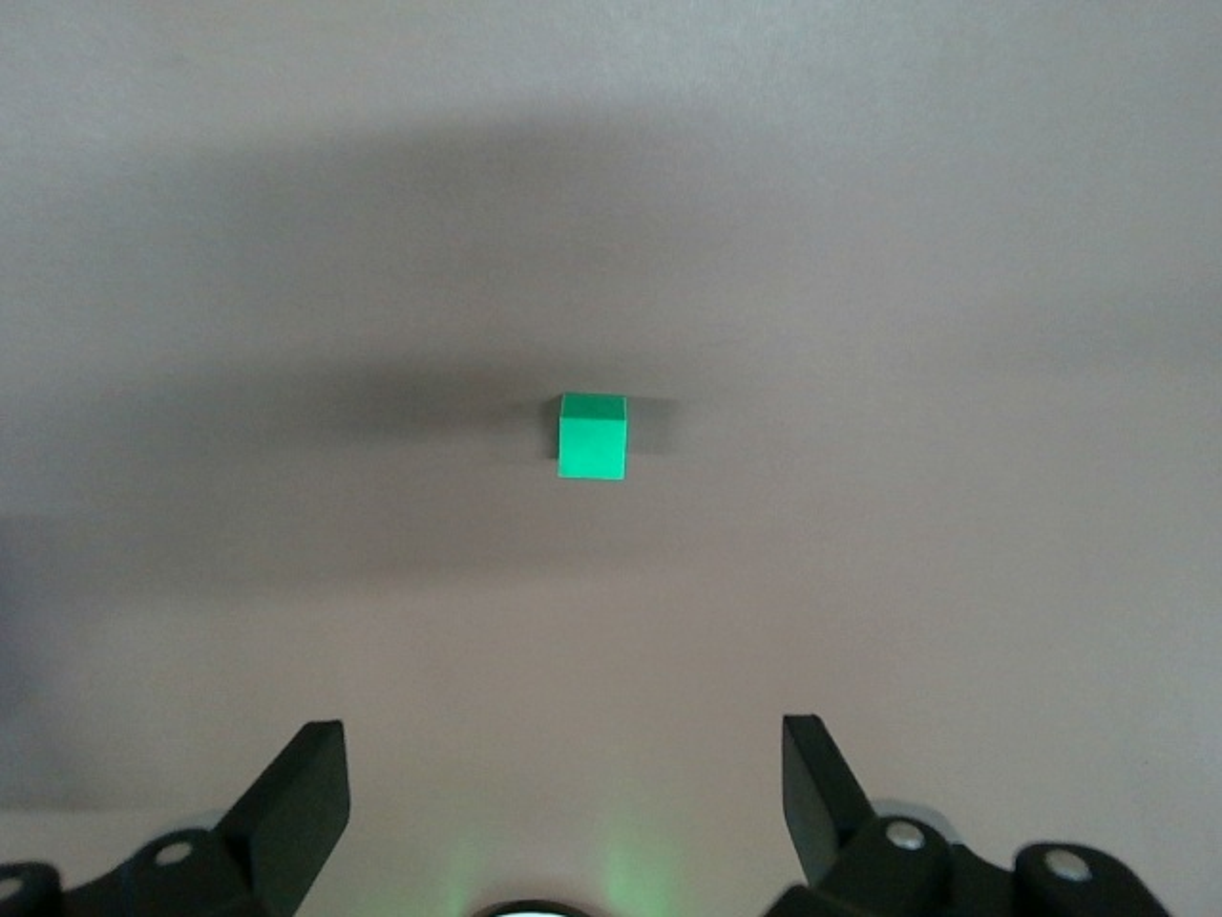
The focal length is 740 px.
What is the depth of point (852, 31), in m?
0.33
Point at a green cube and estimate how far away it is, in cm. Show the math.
Pixel: (592, 419)
Endpoints: (593, 394), (593, 478)
Apparent size = 478 - 394 = 84 px
Physical size ≈ 4.7 cm
Depth = focal length · physical size / apparent size = 740 · 4.7 / 84 = 41.4 cm
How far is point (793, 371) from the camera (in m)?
0.41
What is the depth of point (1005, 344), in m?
0.40
